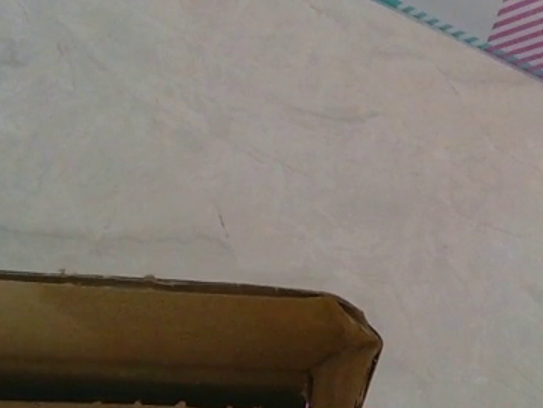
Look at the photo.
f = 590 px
Please identify which of point (509,374) and point (494,33) is nearest the camera. Reply in plain English.
Weighing point (509,374) against point (494,33) for camera distance, the nearer is point (509,374).
Point (218,191) — depth? Reply in plain English.
From where the picture was taken, point (218,191) is about 35.8 centimeters away.
Tell me the distance from the viewpoint to point (527,68). Reply in plain English.
Point (527,68) is at a depth of 46.9 centimeters.
Tell me the distance between the camera and point (41,183). Reply in plain English.
In camera coordinates, point (41,183) has a depth of 35.7 centimeters.
camera to point (288,111) distance pls
Reply in plain English.
The camera is separated from point (288,111) by 40.3 centimeters.
Check whether the distance from the camera to point (200,252) exceeds 50 centimeters.
no
